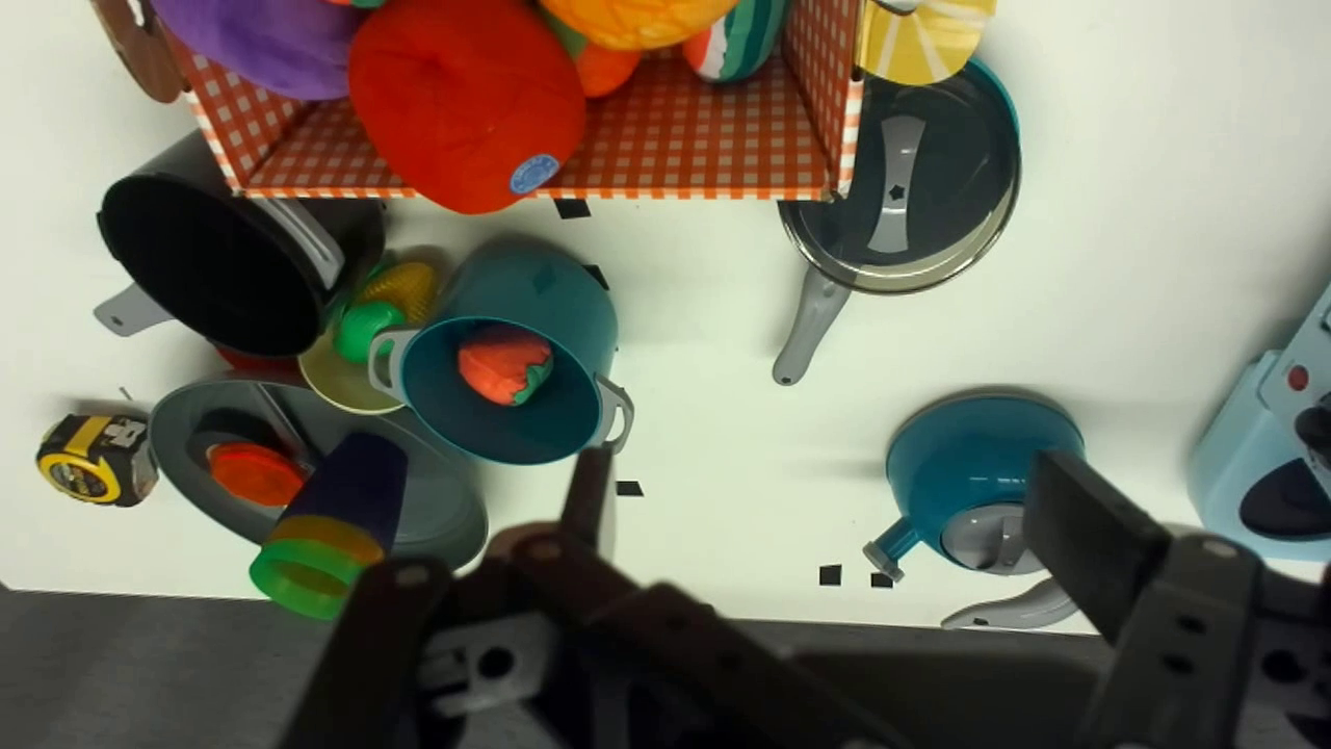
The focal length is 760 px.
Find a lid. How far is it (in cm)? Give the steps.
Pixel: (894, 237)
Edge pixels: (843, 283), (991, 78)
Size in pixels = √((991 − 843)² + (283 − 78)²) = 253 px
True size ≈ 11.8 cm
Depth = focal length × true size ÷ size in pixels = 760 × 11.8 ÷ 253 = 35.4 cm
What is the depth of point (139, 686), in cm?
115.3
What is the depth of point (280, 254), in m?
0.428
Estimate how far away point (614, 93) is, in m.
0.348
